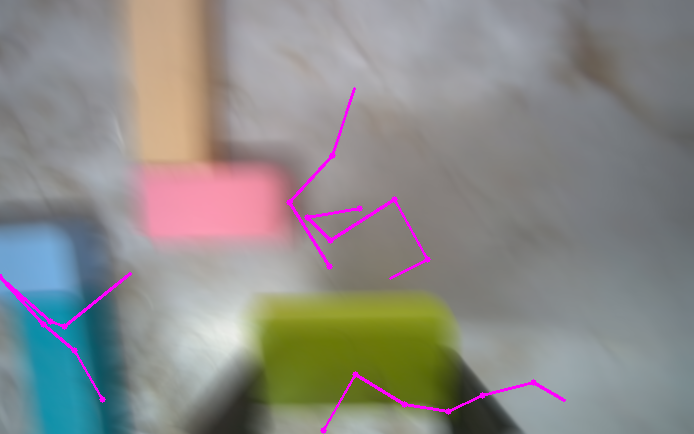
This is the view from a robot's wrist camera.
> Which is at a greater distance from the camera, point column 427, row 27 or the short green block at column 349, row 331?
point column 427, row 27
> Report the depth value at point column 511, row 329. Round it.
13cm
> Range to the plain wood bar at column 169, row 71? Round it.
11cm
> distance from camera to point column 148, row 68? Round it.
11cm
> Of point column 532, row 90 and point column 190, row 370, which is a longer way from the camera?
point column 190, row 370
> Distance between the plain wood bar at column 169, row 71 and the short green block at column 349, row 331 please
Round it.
12cm
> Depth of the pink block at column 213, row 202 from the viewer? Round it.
11cm
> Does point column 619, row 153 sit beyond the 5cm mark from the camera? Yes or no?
yes
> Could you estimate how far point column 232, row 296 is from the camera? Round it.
13cm
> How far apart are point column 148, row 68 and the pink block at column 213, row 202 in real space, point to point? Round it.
6cm
